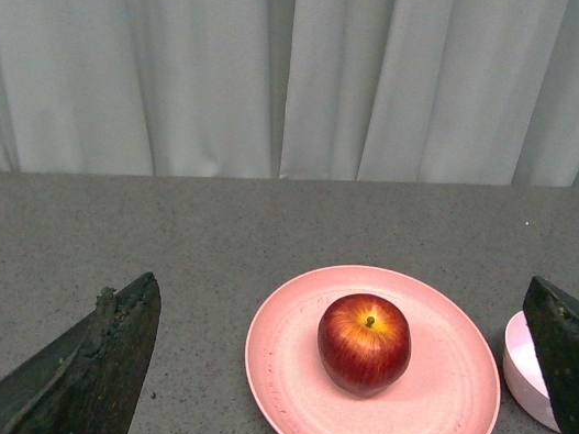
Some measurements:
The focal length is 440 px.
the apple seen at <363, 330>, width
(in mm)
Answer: 76 mm.
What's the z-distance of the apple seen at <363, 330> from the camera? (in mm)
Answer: 361 mm.
